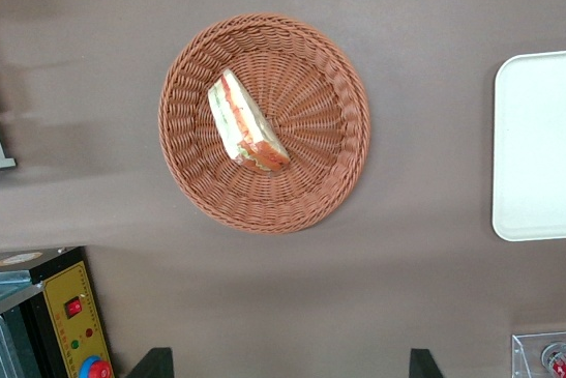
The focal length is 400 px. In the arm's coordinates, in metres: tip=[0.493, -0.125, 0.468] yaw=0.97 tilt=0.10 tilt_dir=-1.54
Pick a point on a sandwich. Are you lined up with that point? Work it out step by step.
Sandwich: at (247, 126)
Spot straight below the gripper: (338, 197)
Gap right in the picture ≈ -0.109 m
Gap up in the picture ≈ 0.097 m
Picture right, in the arm's axes = (cos(yaw), sin(yaw)) = (cos(0.97), sin(0.97)) = (0.565, 0.825)
Picture up, in the arm's axes = (-sin(yaw), cos(yaw)) = (-0.825, 0.565)
Move = gap right × picture right + gap up × picture up = -0.109 × (0.565, 0.825) + 0.097 × (-0.825, 0.565) = (-0.142, -0.035) m
New position = tip + move = (0.493, -0.125) + (-0.142, -0.035) = (0.351, -0.160) m
Length of the move = √((-0.142)² + (-0.035)²) = 0.146 m
Lined up (within 0.02 m)? 0.146 ≥ 0.02, so no
